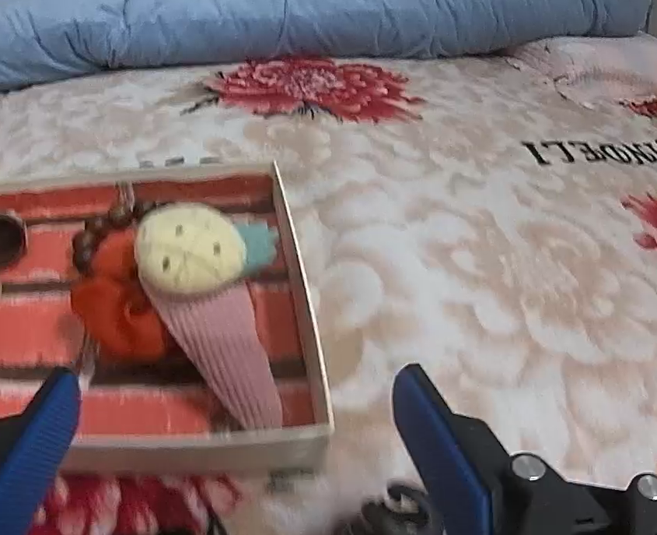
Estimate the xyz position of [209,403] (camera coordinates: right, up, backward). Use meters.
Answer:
(-0.058, -0.069, -0.228)

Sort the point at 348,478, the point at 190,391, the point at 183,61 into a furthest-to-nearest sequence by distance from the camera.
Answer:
the point at 183,61
the point at 190,391
the point at 348,478

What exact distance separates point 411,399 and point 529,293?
0.736 feet

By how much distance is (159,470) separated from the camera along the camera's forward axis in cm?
18.9

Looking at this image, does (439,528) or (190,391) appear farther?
(190,391)

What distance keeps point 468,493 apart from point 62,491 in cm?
19.0

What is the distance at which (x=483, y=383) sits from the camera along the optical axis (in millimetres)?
246

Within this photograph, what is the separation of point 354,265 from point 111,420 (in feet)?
0.58

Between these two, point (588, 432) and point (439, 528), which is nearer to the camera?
point (439, 528)

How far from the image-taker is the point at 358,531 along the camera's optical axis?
16.3cm

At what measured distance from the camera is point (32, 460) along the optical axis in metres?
0.08

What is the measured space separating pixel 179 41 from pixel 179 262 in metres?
0.55

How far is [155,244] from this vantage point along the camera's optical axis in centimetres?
21.5

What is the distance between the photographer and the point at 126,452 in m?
0.17

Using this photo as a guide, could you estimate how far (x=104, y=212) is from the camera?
13.65 inches

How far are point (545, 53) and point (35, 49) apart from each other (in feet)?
2.71

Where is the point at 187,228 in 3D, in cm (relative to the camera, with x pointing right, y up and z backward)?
(-6.7, 1.9, -22.3)

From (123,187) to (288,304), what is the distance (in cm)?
17.4

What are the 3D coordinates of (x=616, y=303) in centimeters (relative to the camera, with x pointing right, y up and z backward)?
(20.8, -2.8, -29.7)

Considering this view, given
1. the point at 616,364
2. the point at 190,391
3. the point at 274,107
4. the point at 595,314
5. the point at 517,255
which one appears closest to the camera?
the point at 190,391

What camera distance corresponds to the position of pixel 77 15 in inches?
22.85

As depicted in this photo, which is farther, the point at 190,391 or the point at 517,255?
the point at 517,255

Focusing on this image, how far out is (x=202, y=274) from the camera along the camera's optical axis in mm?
216
